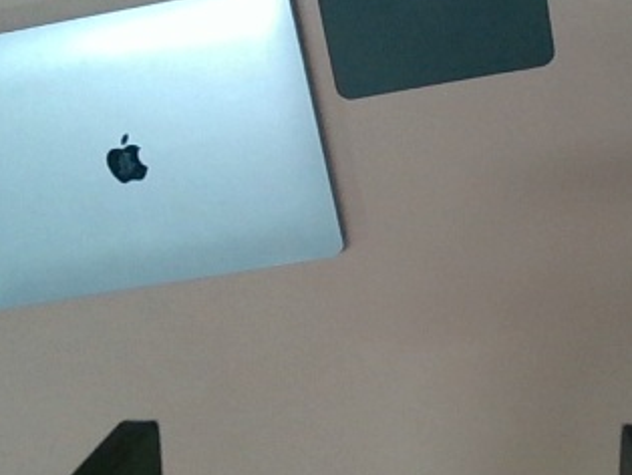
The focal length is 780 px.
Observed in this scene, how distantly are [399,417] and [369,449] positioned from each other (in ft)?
0.133

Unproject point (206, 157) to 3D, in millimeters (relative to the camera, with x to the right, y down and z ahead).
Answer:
(-82, -61, 612)

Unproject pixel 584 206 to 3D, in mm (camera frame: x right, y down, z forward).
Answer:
(206, -23, 579)

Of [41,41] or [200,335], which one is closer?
[41,41]

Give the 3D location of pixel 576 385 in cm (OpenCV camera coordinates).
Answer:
(21.4, 12.2, 62.9)

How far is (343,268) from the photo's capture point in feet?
2.070

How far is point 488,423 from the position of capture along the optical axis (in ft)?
2.145

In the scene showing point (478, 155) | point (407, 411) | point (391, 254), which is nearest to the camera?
point (478, 155)

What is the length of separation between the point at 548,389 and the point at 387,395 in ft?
0.438

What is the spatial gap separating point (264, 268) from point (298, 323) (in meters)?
0.053

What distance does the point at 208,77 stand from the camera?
590 mm

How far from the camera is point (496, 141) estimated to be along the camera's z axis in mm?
576

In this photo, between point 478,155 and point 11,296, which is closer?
point 478,155

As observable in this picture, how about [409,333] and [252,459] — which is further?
[252,459]

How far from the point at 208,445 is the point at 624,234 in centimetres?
39.4

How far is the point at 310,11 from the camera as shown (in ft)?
1.866

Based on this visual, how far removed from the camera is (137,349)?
686 millimetres

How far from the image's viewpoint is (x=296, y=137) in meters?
0.593

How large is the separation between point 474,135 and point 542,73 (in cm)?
6.9

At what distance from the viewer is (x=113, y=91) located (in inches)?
23.94

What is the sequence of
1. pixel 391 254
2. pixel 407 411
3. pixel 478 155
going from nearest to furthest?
pixel 478 155, pixel 391 254, pixel 407 411

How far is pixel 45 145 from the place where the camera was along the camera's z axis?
24.92 inches

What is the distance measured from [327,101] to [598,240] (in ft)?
0.774
